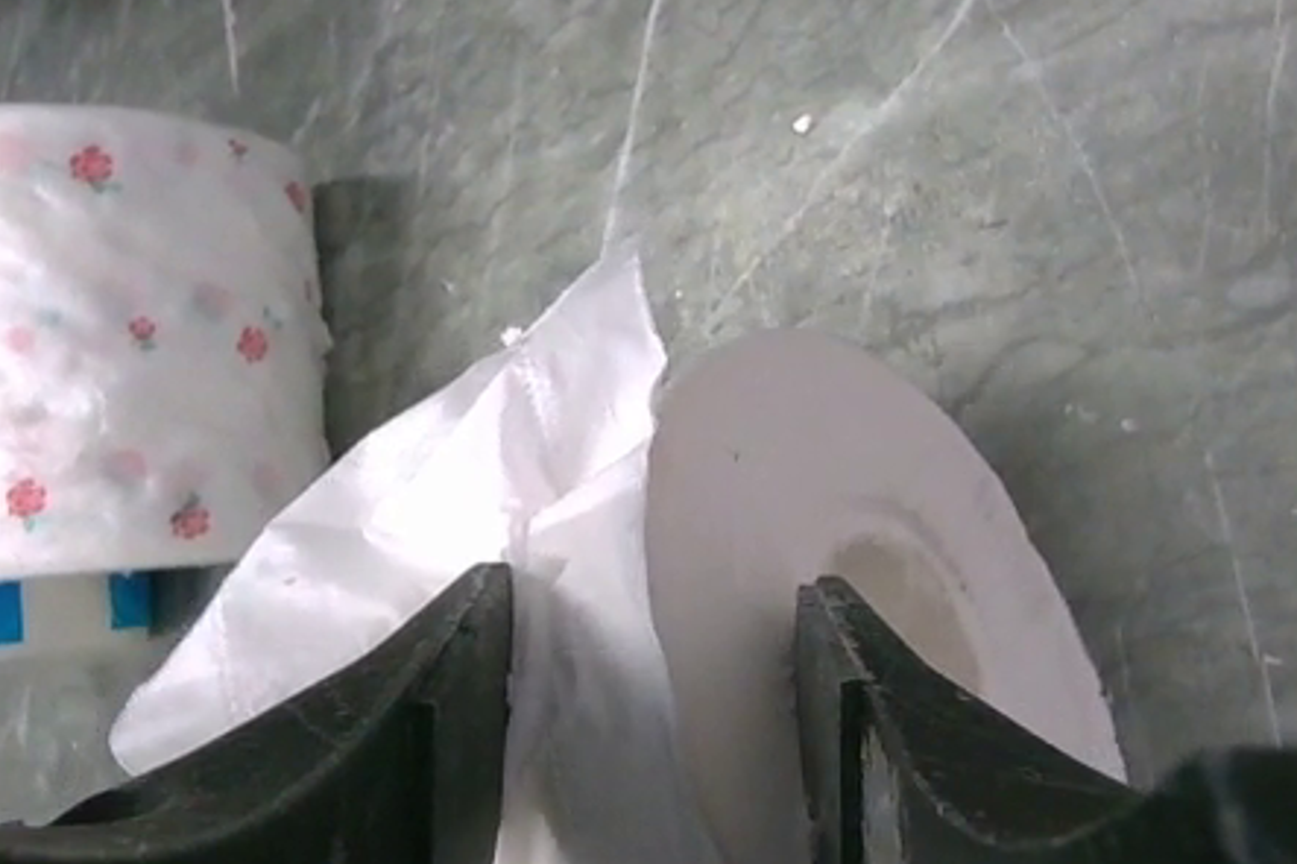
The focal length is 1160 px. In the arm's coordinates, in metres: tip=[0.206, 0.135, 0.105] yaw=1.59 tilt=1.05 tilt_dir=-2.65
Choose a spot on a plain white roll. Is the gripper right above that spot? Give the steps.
Plain white roll: at (806, 464)
Where the gripper would land: (683, 584)
Offset right in the picture ≈ 0.009 m
Offset up in the picture ≈ 0.016 m
Picture right, in the arm's axes = (cos(yaw), sin(yaw)) = (cos(1.59), sin(1.59)) = (-0.019, 1.000)
Picture up, in the arm's axes = (-sin(yaw), cos(yaw)) = (-1.000, -0.019)
Move = offset right × picture right + offset up × picture up = 0.009 × (-0.019, 1.000) + 0.016 × (-1.000, -0.019) = (-0.016, 0.009) m
Goal = tip + move = (0.206, 0.135) + (-0.016, 0.009) = (0.190, 0.144) m
Length of the move = √((-0.016)² + 0.009²) = 0.018 m
Lined up (within 0.02 m)? 0.018 < 0.02, so yes
